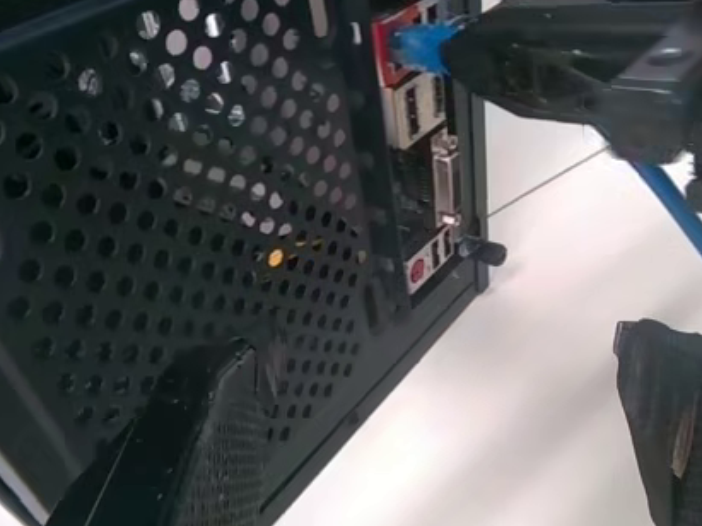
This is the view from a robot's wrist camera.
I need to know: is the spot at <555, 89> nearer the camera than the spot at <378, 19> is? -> yes
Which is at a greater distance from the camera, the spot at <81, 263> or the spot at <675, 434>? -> spot at <81, 263>
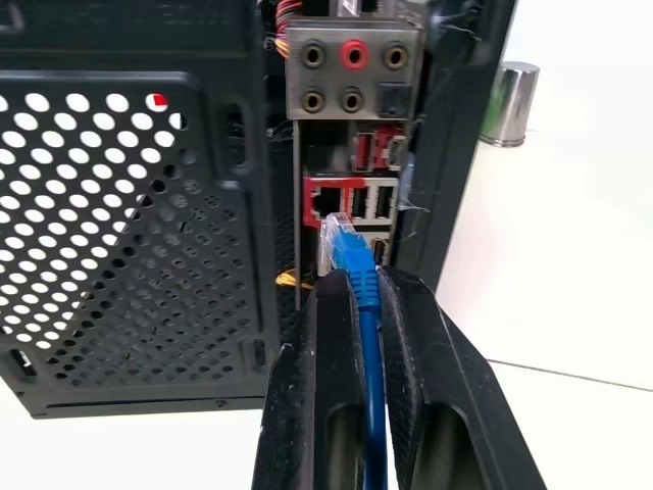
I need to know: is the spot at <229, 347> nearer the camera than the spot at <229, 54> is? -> no
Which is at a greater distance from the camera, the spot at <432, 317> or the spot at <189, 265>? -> spot at <189, 265>
